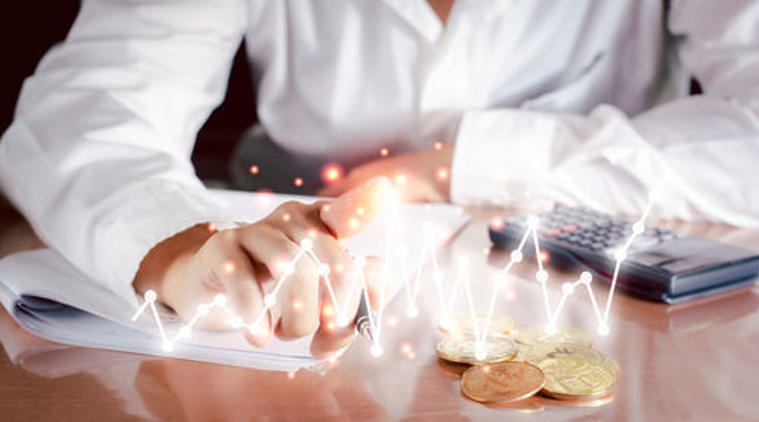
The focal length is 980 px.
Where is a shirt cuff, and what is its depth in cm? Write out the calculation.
Position in the image: (151, 226)
Opposite edges: (96, 270), (204, 187)
Span in pixels = √((204 − 96)² + (270 − 187)²) = 136 px
Real span ≈ 8.3 cm
Depth = focal length × real span / span in pixels = 980 × 8.3 / 136 = 59.8 cm
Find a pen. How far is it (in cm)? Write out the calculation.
Position in the image: (363, 321)
Opposite edges: (362, 295), (369, 340)
Span in pixels = √((369 − 362)² + (340 − 295)²) = 46 px
Real span ≈ 2.3 cm
Depth = focal length × real span / span in pixels = 980 × 2.3 / 46 = 49.0 cm
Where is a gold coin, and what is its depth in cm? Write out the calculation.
Position in the image: (570, 352)
Opposite edges: (530, 349), (618, 363)
Span in pixels = √((618 − 530)² + (363 − 349)²) = 89 px
Real span ≈ 4.4 cm
Depth = focal length × real span / span in pixels = 980 × 4.4 / 89 = 48.4 cm
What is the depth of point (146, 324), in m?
0.516
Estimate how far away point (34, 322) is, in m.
0.514
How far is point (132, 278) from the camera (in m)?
0.560
